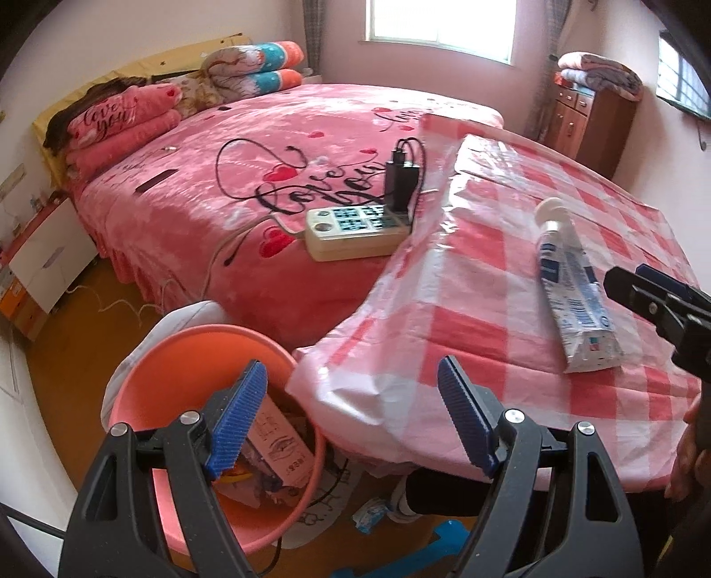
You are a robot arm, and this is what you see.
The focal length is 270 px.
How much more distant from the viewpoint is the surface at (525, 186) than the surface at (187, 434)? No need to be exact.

Depth difference is 23 cm.

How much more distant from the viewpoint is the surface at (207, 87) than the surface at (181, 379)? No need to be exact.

Depth difference is 96 cm.

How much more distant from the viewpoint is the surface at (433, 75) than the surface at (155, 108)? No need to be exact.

Depth difference is 102 cm.

